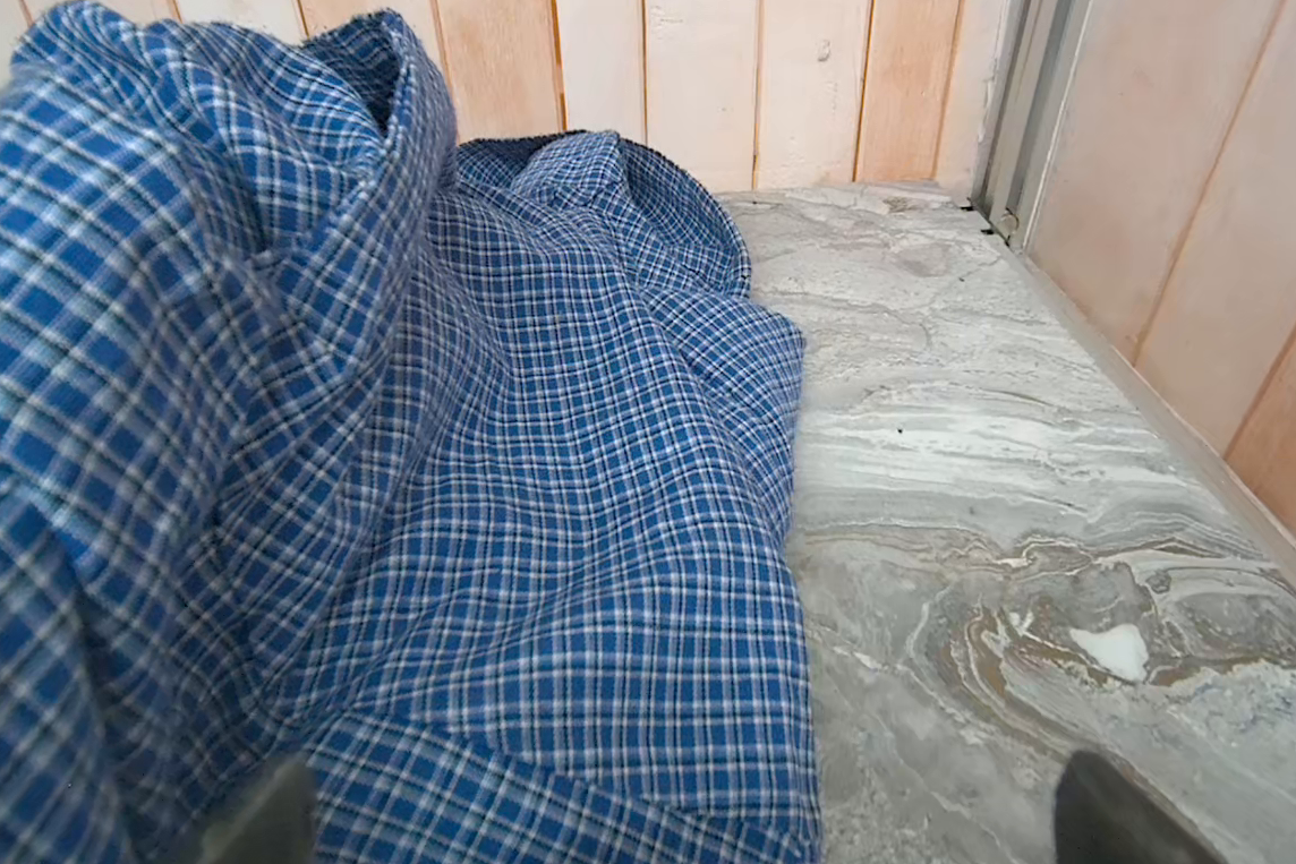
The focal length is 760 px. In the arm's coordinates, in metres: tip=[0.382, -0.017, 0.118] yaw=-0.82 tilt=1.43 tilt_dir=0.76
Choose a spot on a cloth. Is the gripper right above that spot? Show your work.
Cloth: pixel (374, 388)
Where the gripper would land: below the picture
Error right in the picture ≈ -0.069 m
Error up in the picture ≈ 0.090 m
Picture right, in the arm's axes = (cos(yaw), sin(yaw)) = (cos(-0.82), sin(-0.82)) = (0.682, -0.731)
Picture up, in the arm's axes = (-sin(yaw), cos(yaw)) = (0.731, 0.682)
Move = error right · picture right + error up · picture up = -0.069 · (0.682, -0.731) + 0.090 · (0.731, 0.682) = (0.019, 0.112) m
New position = tip + move = (0.382, -0.017) + (0.019, 0.112) = (0.401, 0.095) m
Distance to move = √(0.019² + 0.112²) = 0.114 m
Lined up (within 0.02 m)? 0.114 ≥ 0.02, so no
